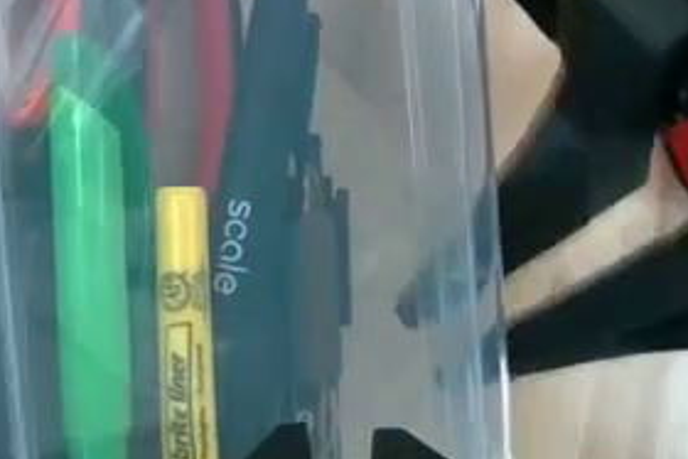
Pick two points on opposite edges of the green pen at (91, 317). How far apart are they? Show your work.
Actual span ≈ 1.3 cm
Edges: (57, 318), (129, 316)
Apparent span = √((129 - 57)² + (318 - 316)²) = 72 px
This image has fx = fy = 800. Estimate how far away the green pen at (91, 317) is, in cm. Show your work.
Distance from the camera = focal length × actual span / apparent span = 800 × 1.3 / 72 = 14.4 cm
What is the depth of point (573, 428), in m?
0.280
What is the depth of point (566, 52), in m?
0.163
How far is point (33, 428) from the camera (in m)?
0.142
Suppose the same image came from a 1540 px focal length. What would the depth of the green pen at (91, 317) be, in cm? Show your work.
Distance from the camera = focal length × actual span / apparent span = 1540 × 1.3 / 72 = 27.8 cm
